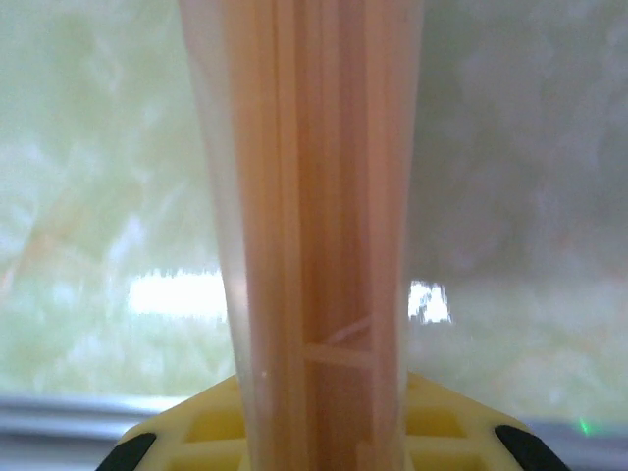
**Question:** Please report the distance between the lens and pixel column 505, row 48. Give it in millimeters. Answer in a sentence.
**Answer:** The estimated depth of pixel column 505, row 48 from the camera is 115 mm.

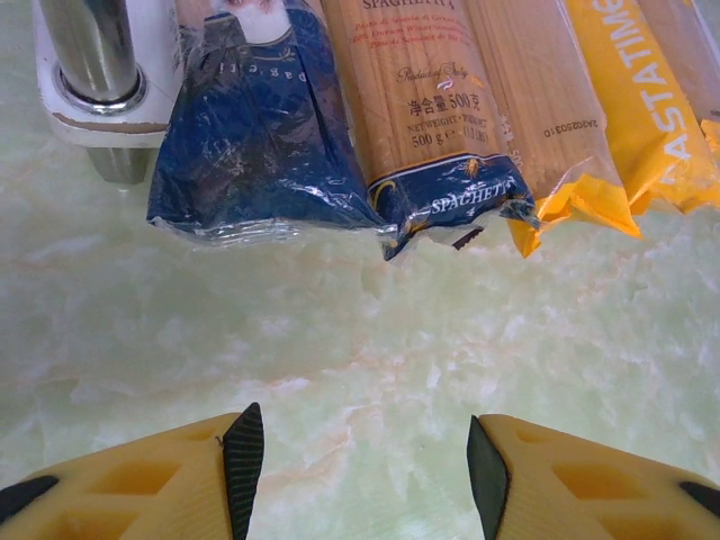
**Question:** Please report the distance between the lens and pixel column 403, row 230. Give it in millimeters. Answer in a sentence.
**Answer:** The estimated depth of pixel column 403, row 230 from the camera is 176 mm.

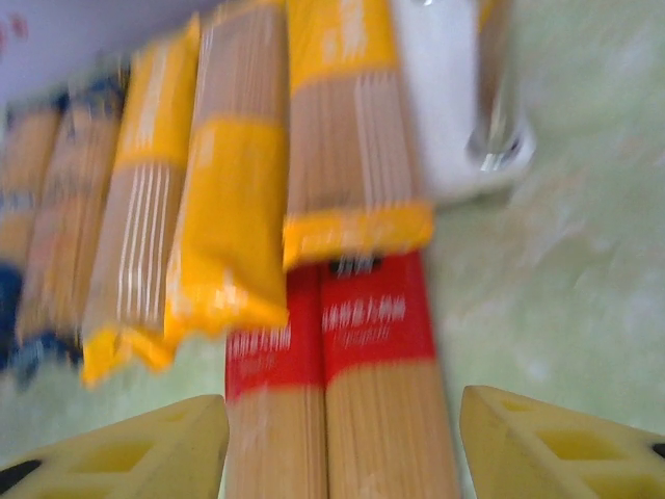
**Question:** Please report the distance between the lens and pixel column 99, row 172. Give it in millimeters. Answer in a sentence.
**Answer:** The estimated depth of pixel column 99, row 172 from the camera is 324 mm.

